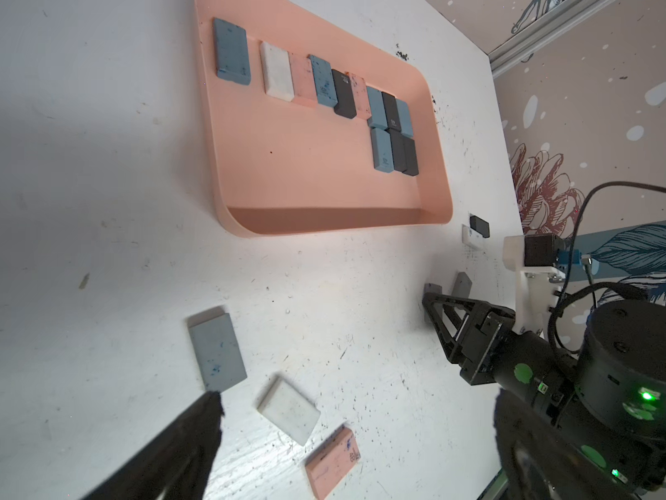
(1) State the gripper-frame displacement from the fingertips to the off-white eraser at pixel x=289, y=409. A rough figure will do.
Solution: The displacement from the fingertips to the off-white eraser at pixel x=289, y=409 in the end-effector frame is 5 centimetres to the left, 11 centimetres down and 7 centimetres forward.
(2) Which is nearer the fingertip pads, the grey-blue eraser at pixel x=217, y=350 or the black eraser at pixel x=478, y=226?
Solution: Of the grey-blue eraser at pixel x=217, y=350 and the black eraser at pixel x=478, y=226, the one the claw is nearest to is the grey-blue eraser.
(3) Gripper-to-pink eraser at pixel x=331, y=461 alignment offset, please. A rough figure will do.
Solution: Depth aside, aligning with the pink eraser at pixel x=331, y=461 needs a move of 2 centimetres to the left and 16 centimetres down.
